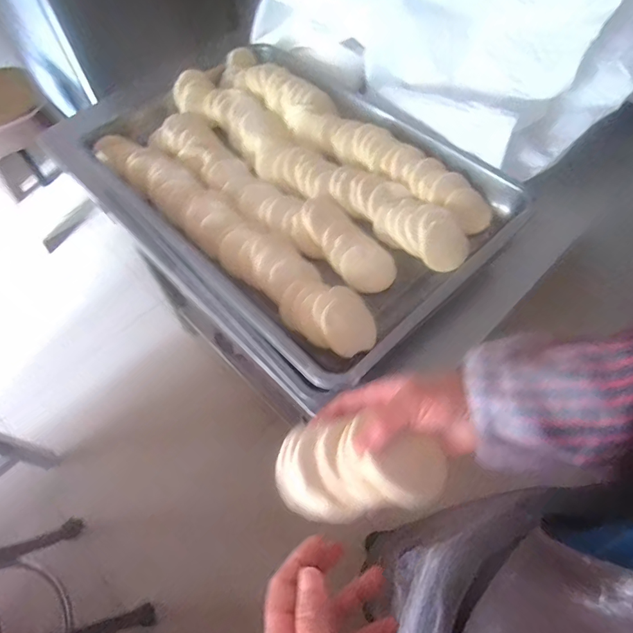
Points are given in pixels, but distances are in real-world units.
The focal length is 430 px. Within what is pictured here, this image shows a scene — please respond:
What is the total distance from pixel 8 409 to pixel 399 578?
1374 mm

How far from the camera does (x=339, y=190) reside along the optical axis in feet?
1.99

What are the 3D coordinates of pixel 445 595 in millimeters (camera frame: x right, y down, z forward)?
(108, 235, 364)

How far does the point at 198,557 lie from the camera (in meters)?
1.36

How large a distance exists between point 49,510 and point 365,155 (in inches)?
52.12

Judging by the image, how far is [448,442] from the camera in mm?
347

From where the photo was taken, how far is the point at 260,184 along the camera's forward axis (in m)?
0.64

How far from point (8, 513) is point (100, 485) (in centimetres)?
24.6

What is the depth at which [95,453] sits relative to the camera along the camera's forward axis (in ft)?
4.64

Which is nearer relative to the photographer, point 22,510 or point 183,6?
point 22,510

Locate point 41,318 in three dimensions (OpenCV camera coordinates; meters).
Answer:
(-0.956, 0.007, 1.506)

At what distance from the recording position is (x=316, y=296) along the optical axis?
516 mm

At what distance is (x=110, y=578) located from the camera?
1150 millimetres

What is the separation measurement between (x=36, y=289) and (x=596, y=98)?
1.66 metres

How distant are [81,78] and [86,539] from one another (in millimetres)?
1364

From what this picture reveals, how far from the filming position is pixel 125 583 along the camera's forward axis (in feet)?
3.80

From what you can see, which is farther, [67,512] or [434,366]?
[67,512]

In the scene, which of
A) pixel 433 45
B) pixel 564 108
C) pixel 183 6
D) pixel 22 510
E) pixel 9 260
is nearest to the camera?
pixel 564 108

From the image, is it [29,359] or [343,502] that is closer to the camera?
[343,502]

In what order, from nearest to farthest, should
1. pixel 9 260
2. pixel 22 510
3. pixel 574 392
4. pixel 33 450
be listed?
pixel 574 392
pixel 33 450
pixel 22 510
pixel 9 260

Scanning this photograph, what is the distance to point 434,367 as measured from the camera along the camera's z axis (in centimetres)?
89.4

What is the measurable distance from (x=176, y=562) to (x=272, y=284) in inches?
45.69

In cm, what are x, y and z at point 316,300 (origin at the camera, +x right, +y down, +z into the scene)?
(0.1, -1.9, 50.7)
